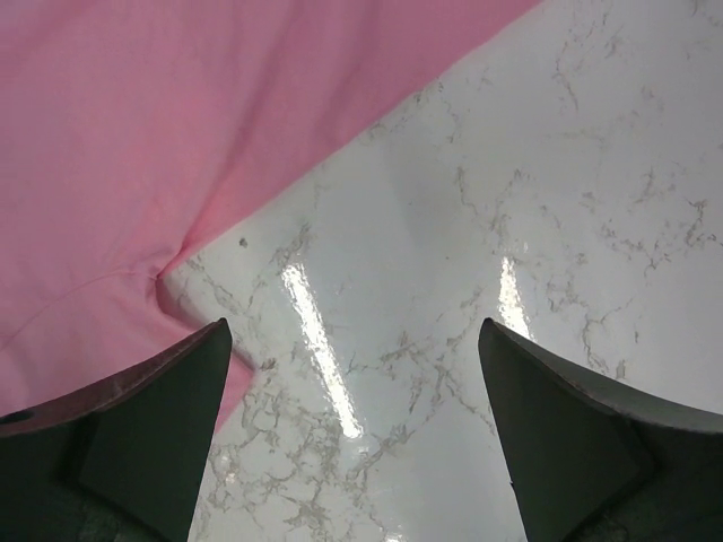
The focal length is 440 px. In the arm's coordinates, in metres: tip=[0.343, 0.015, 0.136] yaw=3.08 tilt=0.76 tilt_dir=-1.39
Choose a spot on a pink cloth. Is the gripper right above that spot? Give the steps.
Pink cloth: pixel (159, 117)
Where the gripper would land: (400, 279)
Gap right in the image: about -0.155 m
Gap up in the image: about 0.102 m
Image right, in the arm's axes = (cos(yaw), sin(yaw)) = (cos(3.08), sin(3.08)) = (-0.998, 0.062)
Image up, in the arm's axes = (-sin(yaw), cos(yaw)) = (-0.062, -0.998)
Move = gap right * image right + gap up * image up = -0.155 * (-0.998, 0.062) + 0.102 * (-0.062, -0.998) = (0.148, -0.111) m
New position = tip + move = (0.343, 0.015) + (0.148, -0.111) = (0.491, -0.096) m
Length of the move = sqrt(0.148^2 + (-0.111)^2) = 0.185 m
Lined up (within 0.02 m)? 0.185 >= 0.02, so no
